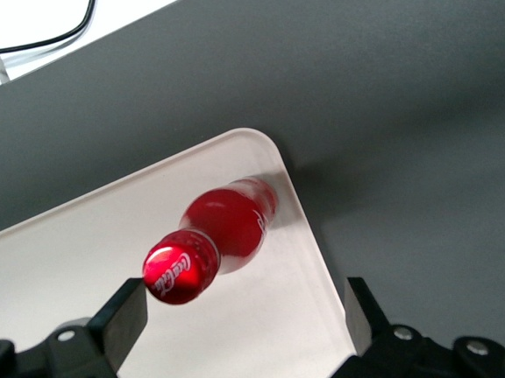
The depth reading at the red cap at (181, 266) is 135 millimeters.
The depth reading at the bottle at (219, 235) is 173 millimeters.
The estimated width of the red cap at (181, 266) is 31 millimeters.
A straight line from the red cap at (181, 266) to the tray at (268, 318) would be 210 millimeters long.
